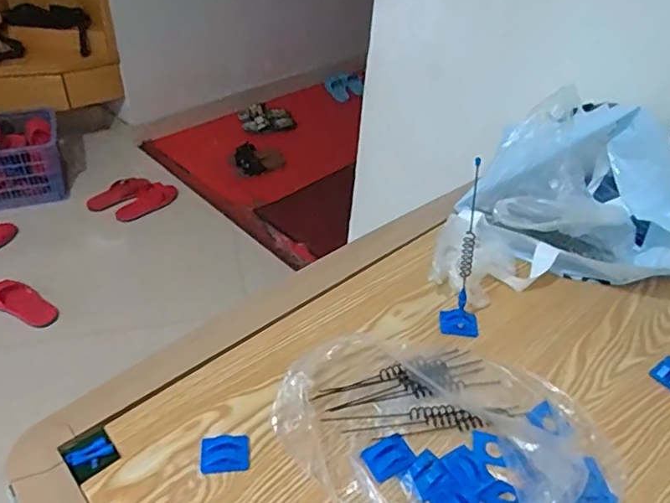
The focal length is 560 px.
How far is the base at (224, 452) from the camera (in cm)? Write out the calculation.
Edges: (199, 454), (250, 454)
Real size ≈ 4.7 cm
Apparent size = 250 - 199 = 51 px
Distance from the camera = focal length × real size / apparent size = 560 × 4.7 / 51 = 51.6 cm
